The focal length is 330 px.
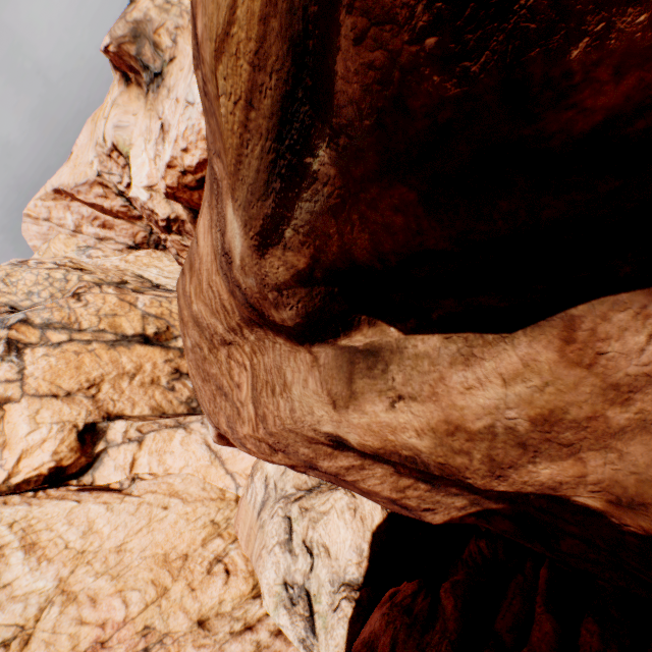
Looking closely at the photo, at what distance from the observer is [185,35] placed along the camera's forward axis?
25469 millimetres

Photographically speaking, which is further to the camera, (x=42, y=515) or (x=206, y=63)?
(x=42, y=515)

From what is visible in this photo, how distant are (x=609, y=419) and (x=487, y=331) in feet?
3.88

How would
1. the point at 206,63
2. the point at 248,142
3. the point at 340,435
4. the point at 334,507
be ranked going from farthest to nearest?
the point at 334,507 → the point at 340,435 → the point at 206,63 → the point at 248,142

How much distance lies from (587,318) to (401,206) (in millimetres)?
1792

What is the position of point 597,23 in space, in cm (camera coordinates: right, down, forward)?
(90, -100, 108)

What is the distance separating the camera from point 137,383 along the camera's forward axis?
24.4m

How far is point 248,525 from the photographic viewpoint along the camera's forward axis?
16250 mm

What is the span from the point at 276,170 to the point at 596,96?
2.14 metres

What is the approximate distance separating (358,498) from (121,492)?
14.3m

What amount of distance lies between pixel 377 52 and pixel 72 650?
20.9 meters

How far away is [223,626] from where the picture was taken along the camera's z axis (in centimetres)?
1436

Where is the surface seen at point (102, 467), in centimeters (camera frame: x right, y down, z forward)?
(-1425, 899, 2078)

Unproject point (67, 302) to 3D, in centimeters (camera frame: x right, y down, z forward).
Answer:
(-1935, -179, 2442)

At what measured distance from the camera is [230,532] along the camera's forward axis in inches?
714

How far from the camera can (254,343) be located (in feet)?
18.4

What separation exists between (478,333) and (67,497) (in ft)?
79.2

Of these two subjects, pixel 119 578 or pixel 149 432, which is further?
pixel 149 432

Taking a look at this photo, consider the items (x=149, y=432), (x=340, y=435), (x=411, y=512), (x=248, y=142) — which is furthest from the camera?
(x=149, y=432)

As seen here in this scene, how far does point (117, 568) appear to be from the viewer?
15.9m

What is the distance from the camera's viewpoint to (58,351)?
2236 cm

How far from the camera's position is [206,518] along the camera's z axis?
18.5 m
